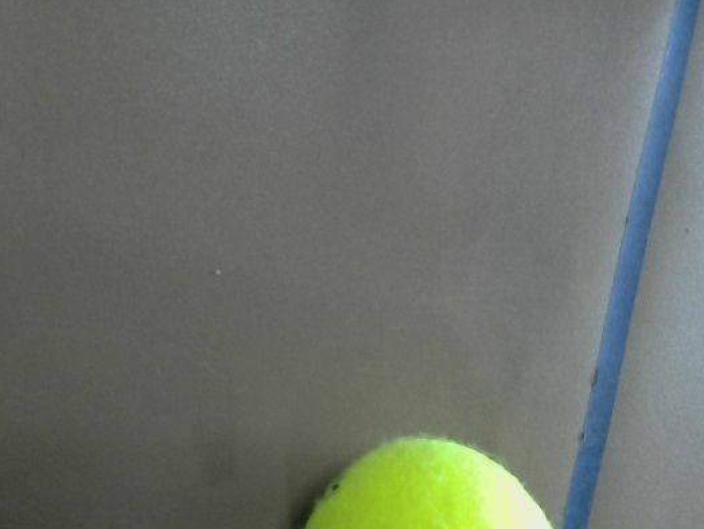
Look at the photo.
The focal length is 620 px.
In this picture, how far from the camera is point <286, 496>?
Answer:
Point <286, 496> sits about 18.7 centimeters away.
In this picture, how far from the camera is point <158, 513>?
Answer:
Point <158, 513> sits about 17.8 centimeters away.
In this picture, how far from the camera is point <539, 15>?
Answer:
Point <539, 15> sits about 20.6 centimeters away.
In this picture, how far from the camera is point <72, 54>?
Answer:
Point <72, 54> sits about 16.9 centimeters away.
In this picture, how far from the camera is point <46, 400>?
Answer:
Point <46, 400> sits about 16.9 centimeters away.
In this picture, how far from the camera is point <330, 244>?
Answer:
Point <330, 244> sits about 18.9 centimeters away.
